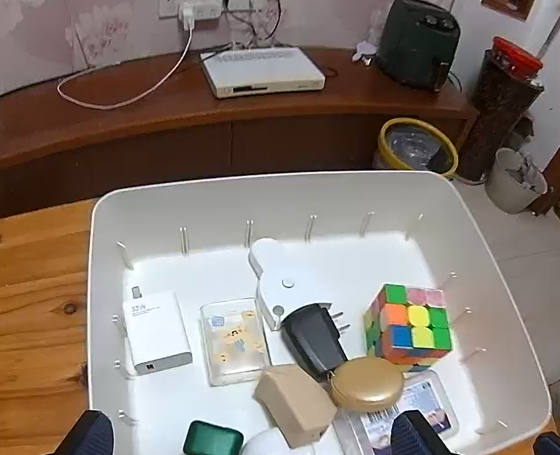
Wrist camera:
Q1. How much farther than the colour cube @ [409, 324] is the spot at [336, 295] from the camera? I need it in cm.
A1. 6.9 cm

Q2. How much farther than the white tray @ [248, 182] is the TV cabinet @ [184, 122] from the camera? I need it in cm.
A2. 65.2 cm

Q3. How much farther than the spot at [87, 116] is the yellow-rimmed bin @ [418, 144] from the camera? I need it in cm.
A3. 21.2 cm

